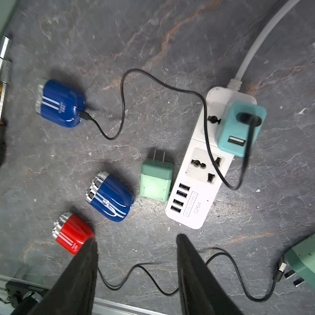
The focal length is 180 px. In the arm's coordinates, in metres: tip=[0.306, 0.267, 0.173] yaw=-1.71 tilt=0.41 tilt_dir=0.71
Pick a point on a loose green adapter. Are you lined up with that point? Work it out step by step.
Loose green adapter: pixel (156, 177)
Where the gripper would land: (171, 173)
Offset right in the picture ≈ -0.019 m
Offset up in the picture ≈ -0.006 m
Picture right, in the arm's axes = (cos(yaw), sin(yaw)) = (cos(-1.71), sin(-1.71)) = (-0.139, -0.990)
Picture up, in the arm's axes = (-sin(yaw), cos(yaw)) = (0.990, -0.139)
Move = offset right × picture right + offset up × picture up = -0.019 × (-0.139, -0.990) + (-0.006) × (0.990, -0.139) = (-0.003, 0.020) m
Goal = tip + move = (0.306, 0.267) + (-0.003, 0.020) = (0.303, 0.287) m
Distance to move = √((-0.003)² + 0.020²) = 0.02022 m
Lined up (within 0.02 m)? 0.02022 ≥ 0.02, so no
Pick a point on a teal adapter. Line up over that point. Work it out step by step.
Teal adapter: pixel (242, 128)
Where the gripper would land: (171, 173)
Offset right in the picture ≈ 0.062 m
Offset up in the picture ≈ 0.059 m
Picture right, in the arm's axes = (cos(yaw), sin(yaw)) = (cos(-1.71), sin(-1.71)) = (-0.139, -0.990)
Picture up, in the arm's axes = (-sin(yaw), cos(yaw)) = (0.990, -0.139)
Move = offset right × picture right + offset up × picture up = 0.062 × (-0.139, -0.990) + 0.059 × (0.990, -0.139) = (0.050, -0.070) m
Goal = tip + move = (0.306, 0.267) + (0.050, -0.070) = (0.356, 0.197) m
Distance to move = √(0.050² + (-0.070)²) = 0.086 m
Lined up to begin with (within 0.02 m)? 0.086 ≥ 0.02, so no
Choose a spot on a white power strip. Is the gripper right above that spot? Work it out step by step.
White power strip: pixel (201, 174)
Where the gripper would land: (171, 173)
Offset right in the picture ≈ 0.036 m
Offset up in the picture ≈ 0.004 m
Picture right, in the arm's axes = (cos(yaw), sin(yaw)) = (cos(-1.71), sin(-1.71)) = (-0.139, -0.990)
Picture up, in the arm's axes = (-sin(yaw), cos(yaw)) = (0.990, -0.139)
Move = offset right × picture right + offset up × picture up = 0.036 × (-0.139, -0.990) + 0.004 × (0.990, -0.139) = (-0.001, -0.036) m
Goal = tip + move = (0.306, 0.267) + (-0.001, -0.036) = (0.305, 0.231) m
Distance to move = √((-0.001)² + (-0.036)²) = 0.036 m
Lined up (within 0.02 m)? 0.036 ≥ 0.02, so no
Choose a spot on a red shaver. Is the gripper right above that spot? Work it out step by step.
Red shaver: pixel (72, 233)
Where the gripper would land: (171, 173)
Offset right in the picture ≈ -0.160 m
Offset up in the picture ≈ -0.114 m
Picture right, in the arm's axes = (cos(yaw), sin(yaw)) = (cos(-1.71), sin(-1.71)) = (-0.139, -0.990)
Picture up, in the arm's axes = (-sin(yaw), cos(yaw)) = (0.990, -0.139)
Move = offset right × picture right + offset up × picture up = -0.160 × (-0.139, -0.990) + (-0.114) × (0.990, -0.139) = (-0.091, 0.174) m
Goal = tip + move = (0.306, 0.267) + (-0.091, 0.174) = (0.215, 0.441) m
Distance to move = √((-0.091)² + 0.174²) = 0.196 m
Lined up (within 0.02 m)? 0.196 ≥ 0.02, so no
